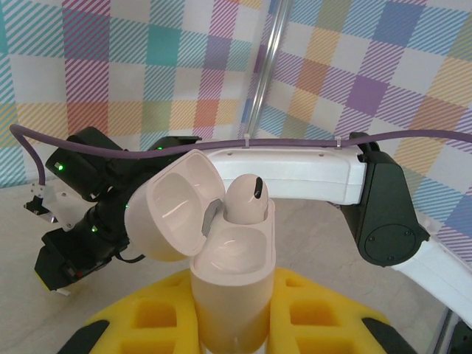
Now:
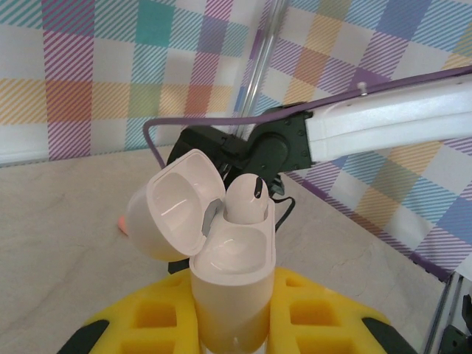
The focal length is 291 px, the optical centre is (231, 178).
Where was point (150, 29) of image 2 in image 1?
[160, 50]
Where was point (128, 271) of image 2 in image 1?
[146, 273]
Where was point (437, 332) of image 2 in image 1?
[448, 330]
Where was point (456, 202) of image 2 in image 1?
[462, 200]
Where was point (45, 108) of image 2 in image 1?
[66, 128]
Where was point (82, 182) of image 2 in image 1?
hidden
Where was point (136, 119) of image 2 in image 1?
[149, 134]
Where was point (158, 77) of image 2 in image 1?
[168, 94]
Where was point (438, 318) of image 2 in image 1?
[449, 314]
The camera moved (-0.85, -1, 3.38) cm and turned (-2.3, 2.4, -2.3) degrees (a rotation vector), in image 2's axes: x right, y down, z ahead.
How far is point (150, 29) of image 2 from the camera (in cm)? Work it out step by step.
Match in image 1: (160, 50)
Lens distortion: small
With the camera's turn undone = (160, 50) rotated by (2.3, -2.4, 2.3) degrees = (151, 31)
Shift in y = 31 − 29 = 2 px, too small to triangulate
Depth by eye ≈ 63.6 cm
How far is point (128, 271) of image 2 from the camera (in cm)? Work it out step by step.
Match in image 1: (146, 273)
Lens distortion: small
With the camera's turn undone = (146, 273) rotated by (2.3, -2.4, 2.3) degrees = (130, 258)
Shift in y = 258 − 271 = -13 px
Pixels from centre = 258 − 178 = 80 px
Depth = (focal length × move down − pixels from centre × move ahead) / shift = (291 × (-1) − 80 × 3.38) / (-13) = (-291 − 270.4) / (-13) = -561.4 / (-13) = 43.2 cm
